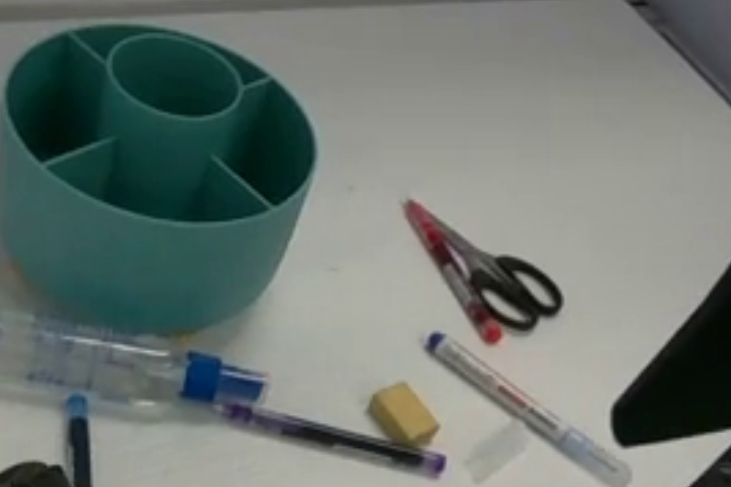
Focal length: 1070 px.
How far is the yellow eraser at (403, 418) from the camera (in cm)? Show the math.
True span ≈ 3.7 cm
Edge pixels: (380, 390), (426, 444)
Span in the image = √((426 − 380)² + (444 − 390)²) = 71 px
Distance = focal length × true span / span in the image = 1070 × 3.7 / 71 = 55.8 cm
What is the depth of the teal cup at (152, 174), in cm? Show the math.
True span ≈ 14.3 cm
Edge pixels: (133, 329), (171, 30)
Span in the image = √((171 − 133)² + (329 − 30)²) = 301 px
Distance = focal length × true span / span in the image = 1070 × 14.3 / 301 = 50.8 cm
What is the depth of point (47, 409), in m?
0.49
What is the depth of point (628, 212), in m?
0.76
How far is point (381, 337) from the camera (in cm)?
59.4
